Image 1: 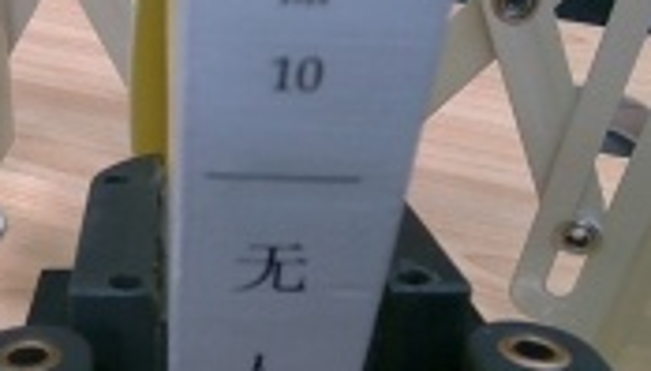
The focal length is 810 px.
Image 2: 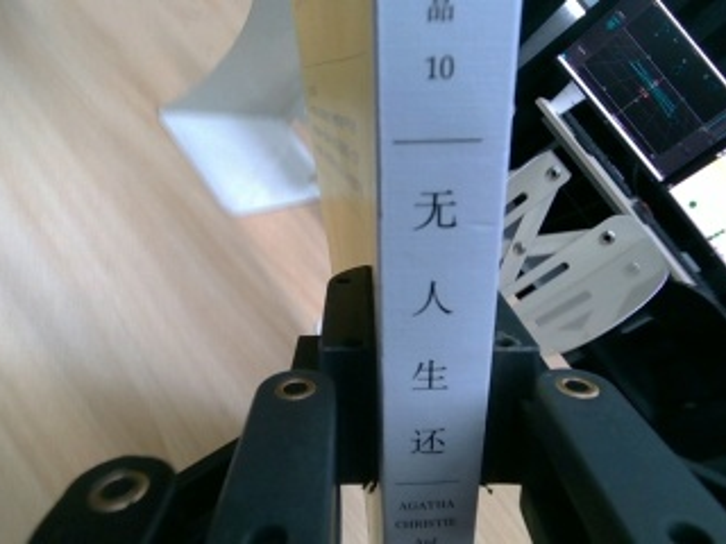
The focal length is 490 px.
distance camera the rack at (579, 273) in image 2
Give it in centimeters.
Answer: Its depth is about 35.5 centimetres.
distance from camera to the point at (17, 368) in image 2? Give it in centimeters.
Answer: Looks like 18.0 centimetres.
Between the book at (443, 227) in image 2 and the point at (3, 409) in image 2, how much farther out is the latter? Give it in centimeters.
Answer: My estimate is 10.8 centimetres.
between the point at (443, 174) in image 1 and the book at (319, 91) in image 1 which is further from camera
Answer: The point at (443, 174) in image 1 is deeper.
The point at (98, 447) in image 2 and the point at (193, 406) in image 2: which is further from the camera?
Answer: The point at (193, 406) in image 2.
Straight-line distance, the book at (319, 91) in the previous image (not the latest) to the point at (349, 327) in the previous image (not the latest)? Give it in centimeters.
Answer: Somewhere around 2.2 centimetres.
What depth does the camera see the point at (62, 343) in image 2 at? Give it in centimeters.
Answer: The point at (62, 343) in image 2 sits about 19.6 centimetres away.
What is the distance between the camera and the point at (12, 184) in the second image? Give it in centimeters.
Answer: Its depth is about 22.1 centimetres.
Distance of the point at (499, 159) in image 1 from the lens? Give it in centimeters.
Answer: 30.4 centimetres from the camera.
